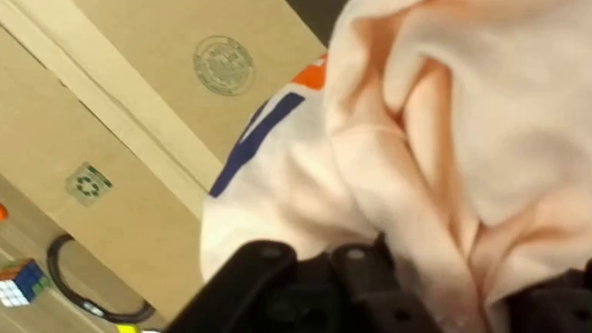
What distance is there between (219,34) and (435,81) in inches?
13.02

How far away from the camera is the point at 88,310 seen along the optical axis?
3.649 ft

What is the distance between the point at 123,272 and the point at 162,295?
48mm

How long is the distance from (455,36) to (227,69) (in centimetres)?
34.4

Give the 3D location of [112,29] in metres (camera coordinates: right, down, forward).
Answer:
(-0.147, -0.110, 0.457)

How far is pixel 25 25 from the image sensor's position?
0.48m

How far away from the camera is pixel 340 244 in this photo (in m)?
0.14

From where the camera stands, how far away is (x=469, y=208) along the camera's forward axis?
0.13 meters

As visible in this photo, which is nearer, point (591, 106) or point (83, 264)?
point (591, 106)

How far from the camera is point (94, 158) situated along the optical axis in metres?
0.54

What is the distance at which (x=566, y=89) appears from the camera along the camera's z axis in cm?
11.7

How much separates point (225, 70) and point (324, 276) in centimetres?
35.4

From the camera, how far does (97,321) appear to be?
113.6 cm

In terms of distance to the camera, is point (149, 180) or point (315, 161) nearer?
point (315, 161)

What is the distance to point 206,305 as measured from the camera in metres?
0.10

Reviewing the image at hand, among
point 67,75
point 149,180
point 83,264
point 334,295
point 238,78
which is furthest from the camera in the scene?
point 83,264

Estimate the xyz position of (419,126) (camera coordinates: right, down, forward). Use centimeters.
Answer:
(2.9, -0.9, 13.0)

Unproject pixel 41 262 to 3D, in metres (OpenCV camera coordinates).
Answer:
(-0.470, 0.178, 1.079)

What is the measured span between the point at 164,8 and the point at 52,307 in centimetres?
89.8

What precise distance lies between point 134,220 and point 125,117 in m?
0.12

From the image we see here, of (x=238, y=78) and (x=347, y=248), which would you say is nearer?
(x=347, y=248)

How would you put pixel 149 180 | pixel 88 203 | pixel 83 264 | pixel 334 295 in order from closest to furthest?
pixel 334 295
pixel 149 180
pixel 88 203
pixel 83 264

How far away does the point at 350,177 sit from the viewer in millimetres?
132
